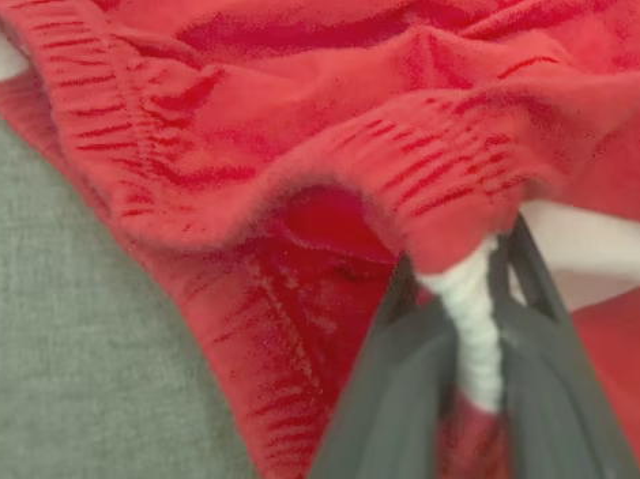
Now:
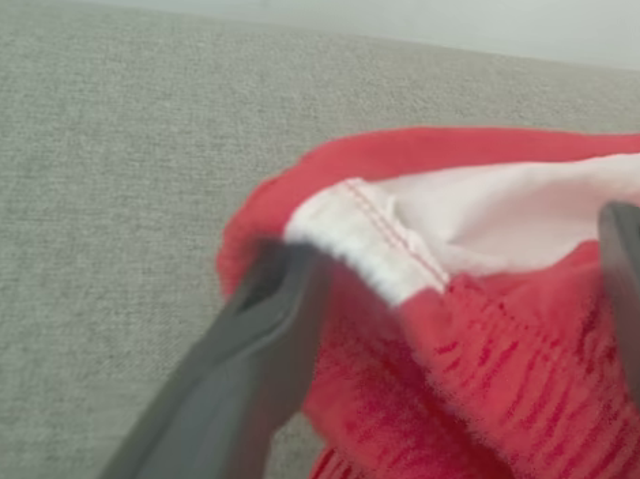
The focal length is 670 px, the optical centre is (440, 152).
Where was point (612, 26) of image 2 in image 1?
out of view
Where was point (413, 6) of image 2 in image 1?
out of view
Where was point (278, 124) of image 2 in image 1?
out of view
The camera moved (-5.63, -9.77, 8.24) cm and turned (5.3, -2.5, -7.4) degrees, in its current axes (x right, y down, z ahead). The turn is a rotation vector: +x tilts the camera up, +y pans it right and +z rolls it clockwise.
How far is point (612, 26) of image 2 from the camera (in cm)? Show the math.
In image 1: out of view, so can't triangulate
Depth ~ 55.3 cm
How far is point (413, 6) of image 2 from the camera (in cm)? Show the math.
In image 1: out of view, so can't triangulate
Depth ~ 49.2 cm
